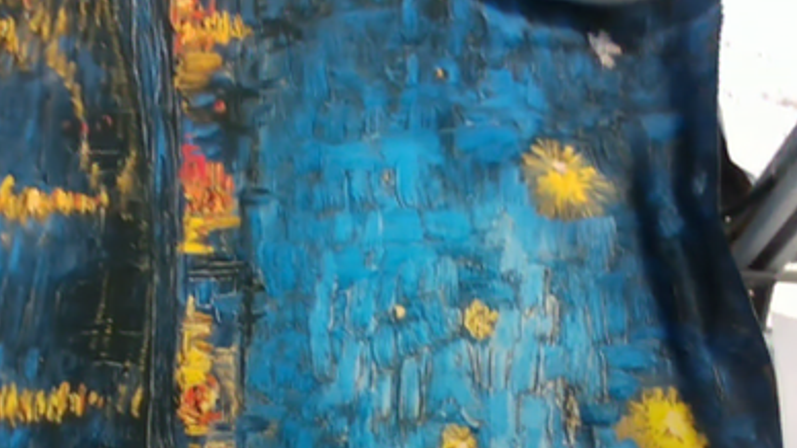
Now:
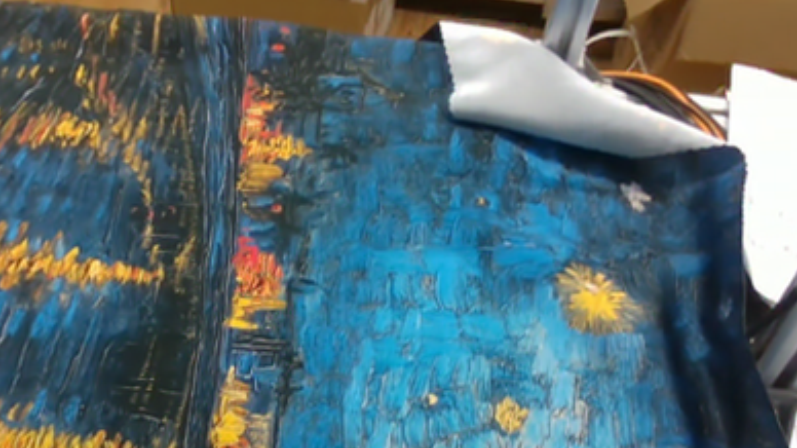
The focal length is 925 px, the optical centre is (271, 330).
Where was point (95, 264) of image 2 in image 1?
[33, 194]
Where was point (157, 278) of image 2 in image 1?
[101, 204]
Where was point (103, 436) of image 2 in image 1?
[67, 389]
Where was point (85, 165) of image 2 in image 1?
[6, 75]
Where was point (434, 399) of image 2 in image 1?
[401, 311]
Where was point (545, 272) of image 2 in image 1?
[510, 153]
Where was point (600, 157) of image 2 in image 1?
[566, 6]
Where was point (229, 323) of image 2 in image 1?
[182, 248]
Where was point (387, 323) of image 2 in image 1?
[347, 230]
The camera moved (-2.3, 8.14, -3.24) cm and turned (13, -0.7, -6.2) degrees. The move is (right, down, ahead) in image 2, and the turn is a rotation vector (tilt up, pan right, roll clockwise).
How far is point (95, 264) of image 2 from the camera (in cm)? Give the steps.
In image 1: (33, 194)
Lens distortion: small
Without the rotation = (33, 194) rotated by (-13, 0.7, 6.2) degrees = (52, 381)
Parallax in y = 381 - 264 = 117 px
Pixels from centre = 381 - 330 = 51 px
Depth = (focal length * move down - pixels from centre * move ahead) / parallax = (925 * 8.14 - 51 * (-3.24)) / 117 = (7529.5 - (-165.24)) / 117 = 7694.74 / 117 = 65.8 cm
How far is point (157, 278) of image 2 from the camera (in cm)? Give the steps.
In image 1: (101, 204)
Lens distortion: small
Without the rotation = (101, 204) rotated by (-13, 0.7, 6.2) degrees = (117, 398)
Parallax in y = 398 - 278 = 120 px
Pixels from centre = 398 - 330 = 68 px
Depth = (focal length * move down - pixels from centre * move ahead) / parallax = (925 * 8.14 - 68 * (-3.24)) / 120 = (7529.5 - (-220.32)) / 120 = 7749.82 / 120 = 64.6 cm
